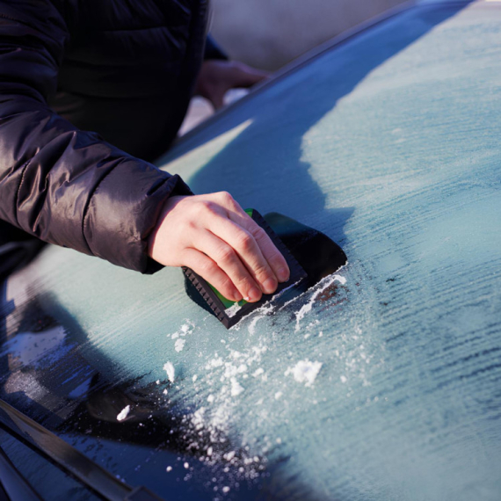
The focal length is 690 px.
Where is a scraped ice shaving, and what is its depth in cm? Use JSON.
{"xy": [315, 295], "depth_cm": 69.2}
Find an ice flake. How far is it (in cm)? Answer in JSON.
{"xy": [305, 372], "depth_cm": 62.8}
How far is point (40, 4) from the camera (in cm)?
79.0
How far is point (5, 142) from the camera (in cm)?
74.5
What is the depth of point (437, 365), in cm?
59.7
